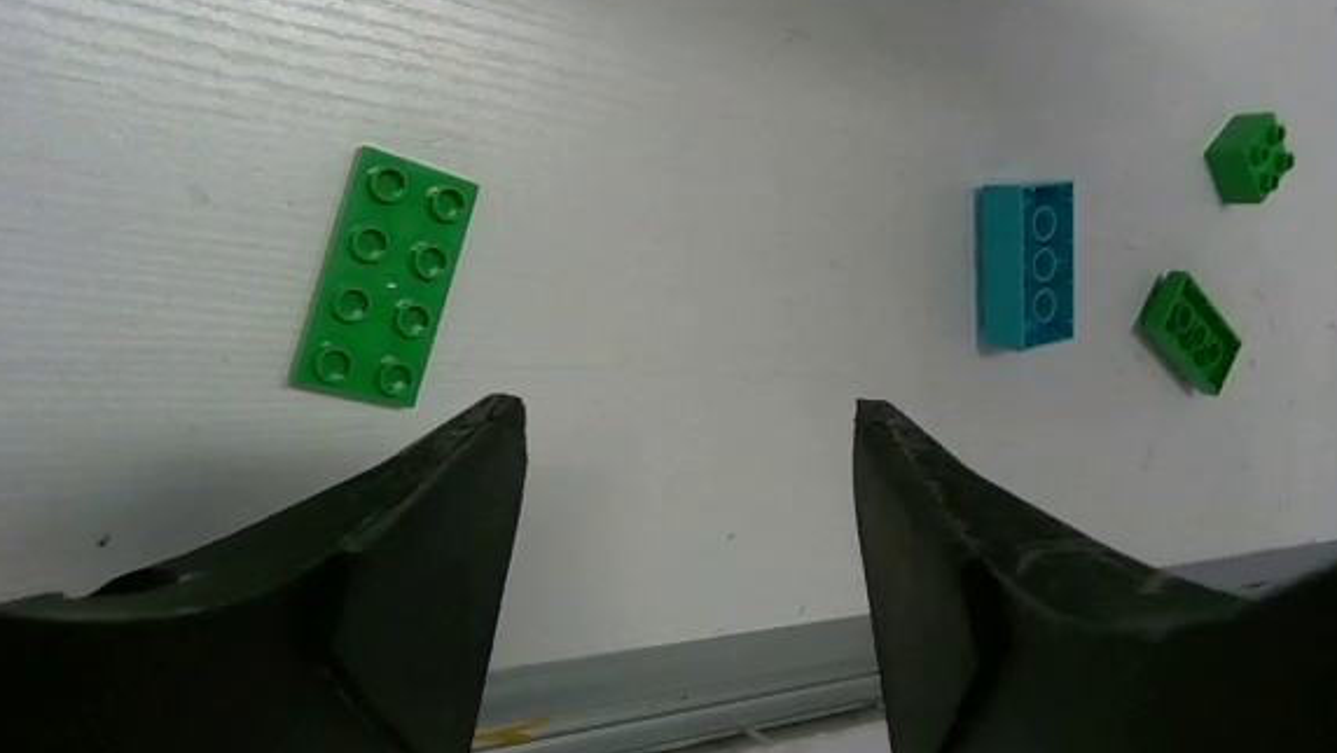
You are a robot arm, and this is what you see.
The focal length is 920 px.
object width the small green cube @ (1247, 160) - 36 millimetres
